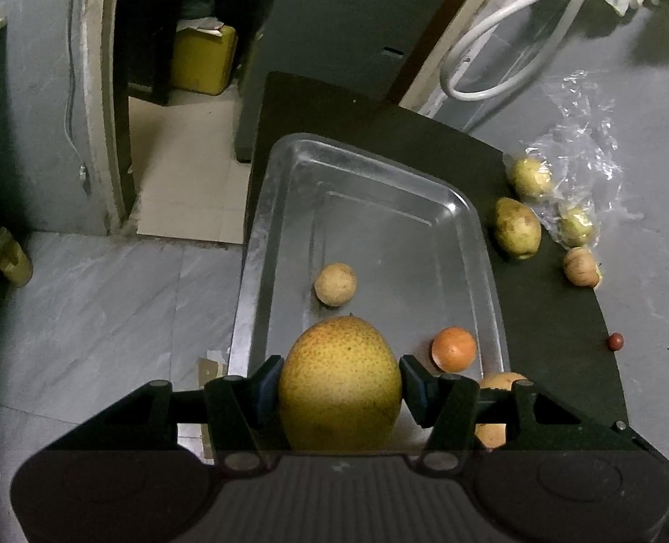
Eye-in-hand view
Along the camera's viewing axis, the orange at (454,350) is 21.6 cm out.
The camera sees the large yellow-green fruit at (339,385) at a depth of 12.1 cm.
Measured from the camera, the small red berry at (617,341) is 34.1 cm away.
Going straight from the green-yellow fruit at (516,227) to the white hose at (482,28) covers 36.6 cm.
